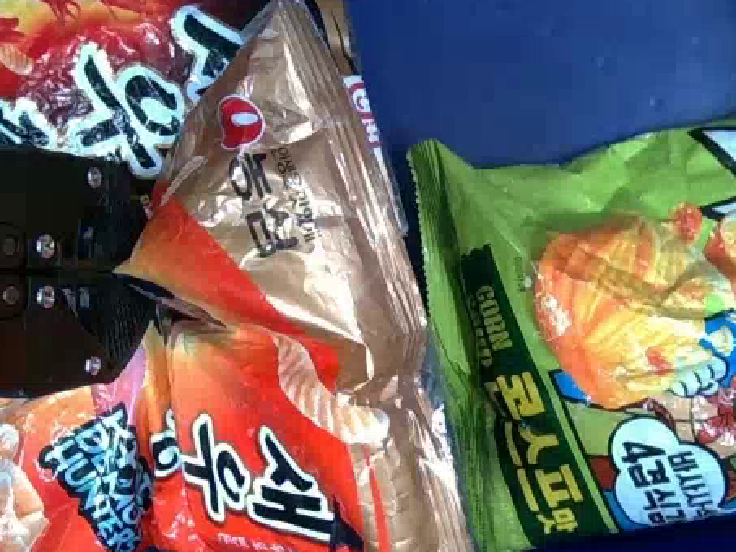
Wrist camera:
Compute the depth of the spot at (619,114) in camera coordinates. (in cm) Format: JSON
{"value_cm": 23.3}

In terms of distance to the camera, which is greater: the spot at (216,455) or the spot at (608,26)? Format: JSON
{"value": "spot at (608,26)"}

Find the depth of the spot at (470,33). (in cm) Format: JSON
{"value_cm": 23.4}

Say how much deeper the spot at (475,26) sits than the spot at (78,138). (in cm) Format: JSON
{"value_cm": 5.0}

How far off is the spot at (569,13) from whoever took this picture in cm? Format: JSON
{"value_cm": 23.0}

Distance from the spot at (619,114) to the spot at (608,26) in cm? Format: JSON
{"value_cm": 3.2}

